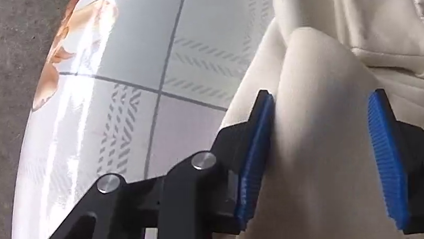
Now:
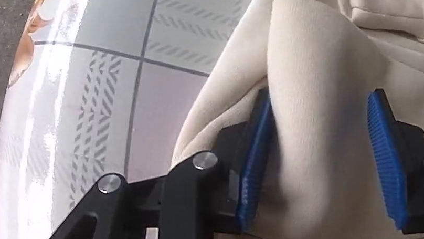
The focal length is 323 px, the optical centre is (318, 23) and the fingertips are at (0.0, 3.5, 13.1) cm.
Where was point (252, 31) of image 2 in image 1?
[263, 68]
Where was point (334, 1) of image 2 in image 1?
[337, 39]
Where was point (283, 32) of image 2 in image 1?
[290, 63]
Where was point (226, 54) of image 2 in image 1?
[240, 92]
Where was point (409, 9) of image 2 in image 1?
[407, 47]
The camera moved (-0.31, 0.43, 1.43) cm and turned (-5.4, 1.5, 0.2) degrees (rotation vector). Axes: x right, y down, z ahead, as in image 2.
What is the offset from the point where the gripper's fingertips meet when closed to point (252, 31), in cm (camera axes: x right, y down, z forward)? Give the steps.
Match in image 1: (263, 68)
Lens distortion: small
Corrected for the turn = (263, 68) rotated by (5.4, -1.5, -0.2) degrees = (255, 38)
Disparity in y = 38 − 31 = 7 px, too small to triangulate
Depth by eye ≈ 12.9 cm
Right of the camera = (x − centre x) × depth ÷ focal length = (252 − 318) × 12.9 ÷ 323 = -2.6 cm
Down from the camera = (y − centre y) × depth ÷ focal length = (31 − 23) × 12.9 ÷ 323 = 0.3 cm
Offset = (right, down, depth) − fingertips = (-2.6, 0.3, 12.9) − (0.0, 3.5, 13.1) = (-2.6, -3.2, -0.2) cm
Between the fingers? no
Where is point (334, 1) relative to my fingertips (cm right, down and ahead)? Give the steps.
Match in image 1: (337, 39)
Lens distortion: small
Corrected for the turn = (337, 39) rotated by (5.4, -1.5, -0.2) degrees = (329, 8)
Disparity in y = 8 − 1 = 7 px, too small to triangulate
Depth by eye ≈ 16.0 cm
Right of the camera = (x − centre x) × depth ÷ focal length = (334 − 318) × 16.0 ÷ 323 = 0.8 cm
Down from the camera = (y − centre y) × depth ÷ focal length = (1 − 23) × 16.0 ÷ 323 = -1.1 cm
Offset = (right, down, depth) − fingertips = (0.8, -1.1, 16.0) − (0.0, 3.5, 13.1) = (0.8, -4.6, 2.9) cm
Between the fingers? no
